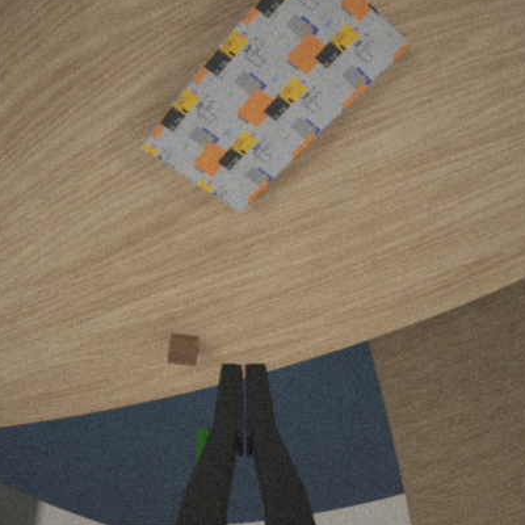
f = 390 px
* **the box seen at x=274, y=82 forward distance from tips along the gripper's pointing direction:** 20.8 centimeters.
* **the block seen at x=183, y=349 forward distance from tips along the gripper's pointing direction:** 21.3 centimeters.
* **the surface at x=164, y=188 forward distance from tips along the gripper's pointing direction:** 23.1 centimeters.
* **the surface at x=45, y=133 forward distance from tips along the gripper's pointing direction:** 22.8 centimeters.
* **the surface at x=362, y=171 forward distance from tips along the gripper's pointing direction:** 23.2 centimeters.
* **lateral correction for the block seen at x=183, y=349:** Left.
